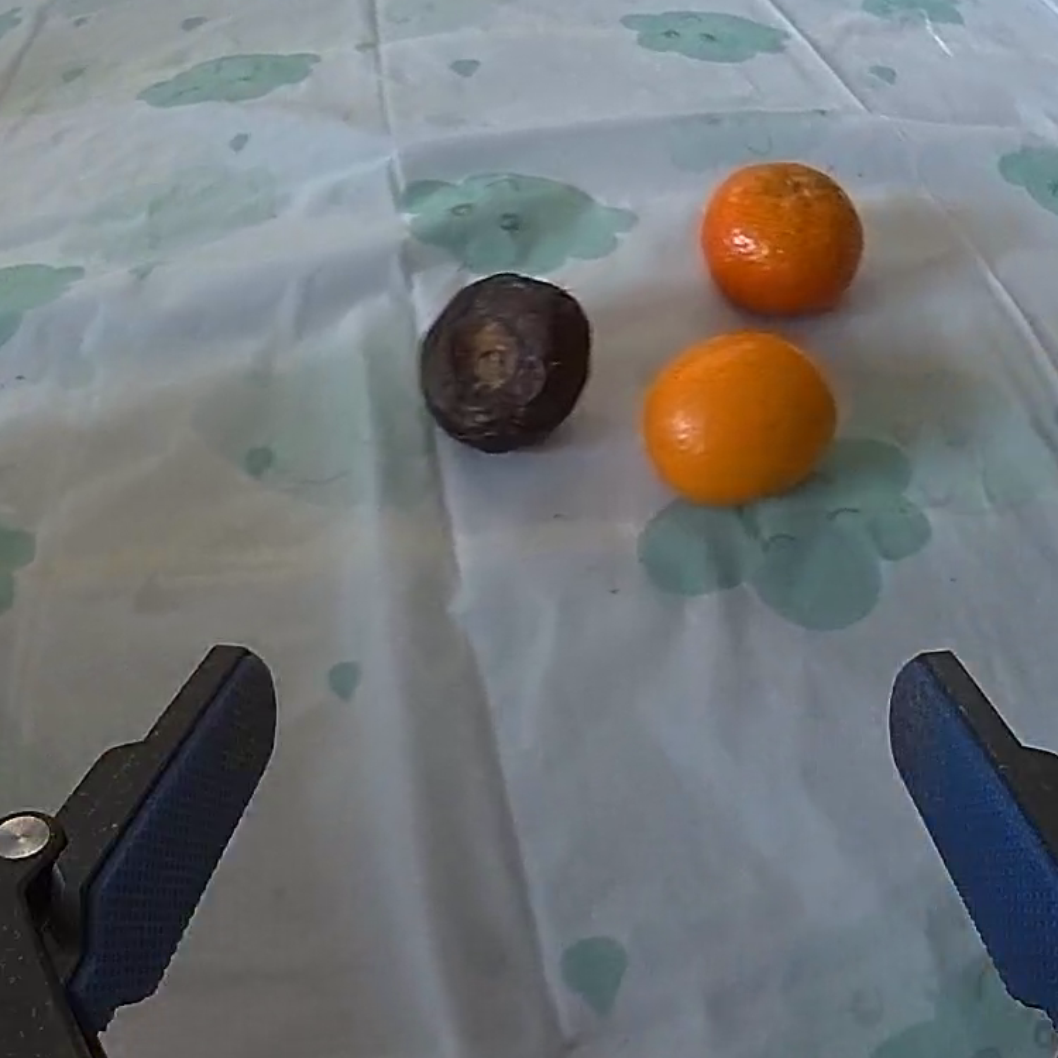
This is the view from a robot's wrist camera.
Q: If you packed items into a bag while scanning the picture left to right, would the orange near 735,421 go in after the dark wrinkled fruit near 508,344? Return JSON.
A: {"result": "yes"}
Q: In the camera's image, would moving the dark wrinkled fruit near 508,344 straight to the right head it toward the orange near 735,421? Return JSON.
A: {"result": "yes"}
